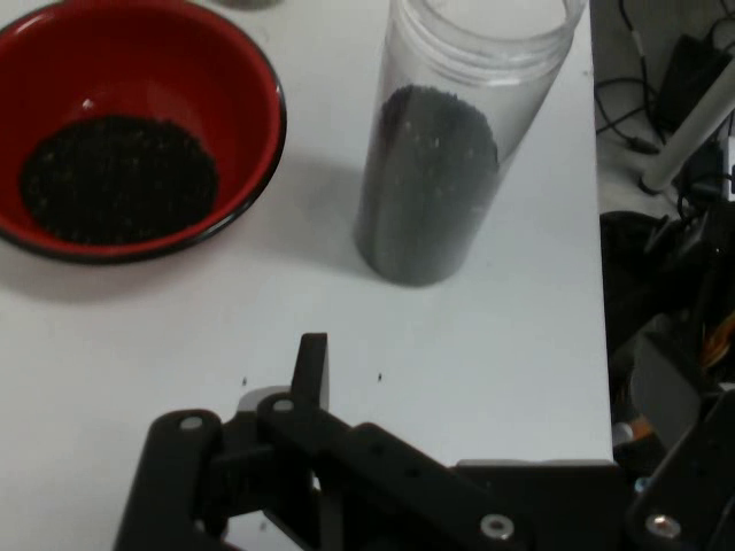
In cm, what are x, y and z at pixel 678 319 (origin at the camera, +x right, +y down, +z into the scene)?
(33.4, 4.9, 75.7)

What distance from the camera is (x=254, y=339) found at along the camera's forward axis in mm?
350

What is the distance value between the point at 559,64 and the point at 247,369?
202 mm

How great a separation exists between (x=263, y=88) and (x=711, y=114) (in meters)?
0.776

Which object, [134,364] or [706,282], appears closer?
[134,364]

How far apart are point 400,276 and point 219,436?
23.9 centimetres

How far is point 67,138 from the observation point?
0.372m

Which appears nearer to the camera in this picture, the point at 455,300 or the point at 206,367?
the point at 206,367

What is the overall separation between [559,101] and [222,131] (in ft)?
0.685

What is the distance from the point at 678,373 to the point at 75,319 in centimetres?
28.4

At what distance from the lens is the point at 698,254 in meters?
0.725

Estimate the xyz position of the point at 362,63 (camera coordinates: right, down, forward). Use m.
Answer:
(-0.004, -0.132, 0.435)

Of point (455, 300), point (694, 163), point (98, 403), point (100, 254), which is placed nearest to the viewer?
point (100, 254)

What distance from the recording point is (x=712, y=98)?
35.85 inches

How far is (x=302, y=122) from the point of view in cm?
41.3

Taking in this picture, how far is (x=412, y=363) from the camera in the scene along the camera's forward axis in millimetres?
353

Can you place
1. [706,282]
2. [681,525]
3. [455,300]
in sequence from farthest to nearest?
1. [706,282]
2. [455,300]
3. [681,525]

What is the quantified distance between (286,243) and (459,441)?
0.137 metres

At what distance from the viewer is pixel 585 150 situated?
0.422 meters

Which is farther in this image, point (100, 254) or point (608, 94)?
point (608, 94)

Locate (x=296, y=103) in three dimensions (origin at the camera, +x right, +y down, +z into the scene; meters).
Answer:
(-0.043, -0.103, 0.418)

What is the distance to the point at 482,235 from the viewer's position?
390 millimetres

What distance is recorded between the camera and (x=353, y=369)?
1.143 ft
